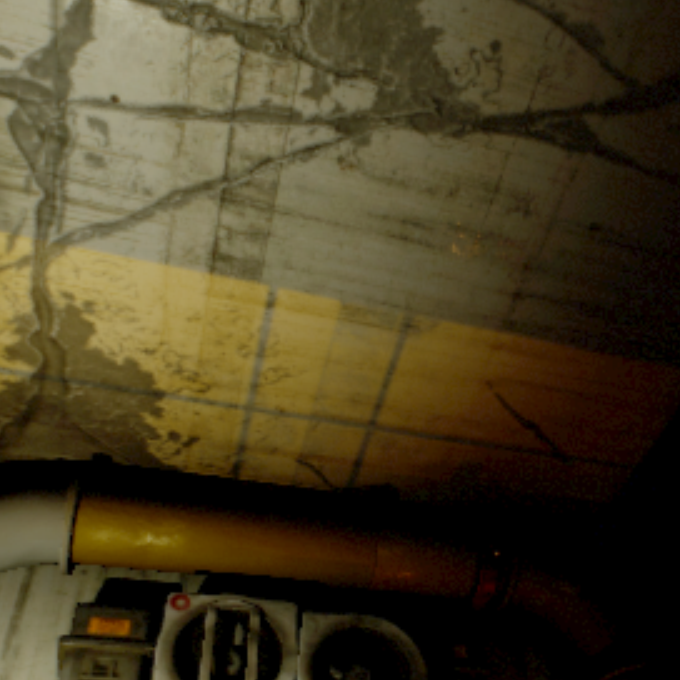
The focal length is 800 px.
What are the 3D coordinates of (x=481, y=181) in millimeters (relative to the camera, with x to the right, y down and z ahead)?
(835, -877, 4661)

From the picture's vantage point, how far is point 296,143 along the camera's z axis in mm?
4555

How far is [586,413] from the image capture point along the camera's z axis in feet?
19.0

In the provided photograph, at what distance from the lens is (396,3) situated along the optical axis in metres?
4.12

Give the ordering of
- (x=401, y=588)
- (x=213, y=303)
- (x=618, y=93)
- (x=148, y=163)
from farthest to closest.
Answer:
(x=401, y=588), (x=213, y=303), (x=148, y=163), (x=618, y=93)

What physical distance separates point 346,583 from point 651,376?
2661 mm

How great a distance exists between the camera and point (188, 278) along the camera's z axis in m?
5.09

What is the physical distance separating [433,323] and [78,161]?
222 cm

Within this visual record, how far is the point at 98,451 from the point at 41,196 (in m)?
1.99

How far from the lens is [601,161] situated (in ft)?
15.0

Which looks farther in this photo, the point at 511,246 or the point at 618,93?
the point at 511,246

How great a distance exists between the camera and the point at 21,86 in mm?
4414

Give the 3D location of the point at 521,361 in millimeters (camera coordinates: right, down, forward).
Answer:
(1282, 165, 5471)

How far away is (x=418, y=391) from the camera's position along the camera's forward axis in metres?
5.64

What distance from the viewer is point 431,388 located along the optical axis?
5.63 metres

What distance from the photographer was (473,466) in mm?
6128

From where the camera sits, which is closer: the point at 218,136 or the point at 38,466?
the point at 218,136

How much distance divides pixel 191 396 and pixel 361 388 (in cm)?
115

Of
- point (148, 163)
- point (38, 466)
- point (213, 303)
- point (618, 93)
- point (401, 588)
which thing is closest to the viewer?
point (618, 93)

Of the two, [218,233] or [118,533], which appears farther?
[118,533]

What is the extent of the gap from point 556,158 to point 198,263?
85.3 inches

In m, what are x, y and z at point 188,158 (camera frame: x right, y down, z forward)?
(-0.76, -0.92, 4.62)

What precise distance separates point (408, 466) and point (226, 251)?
7.28ft
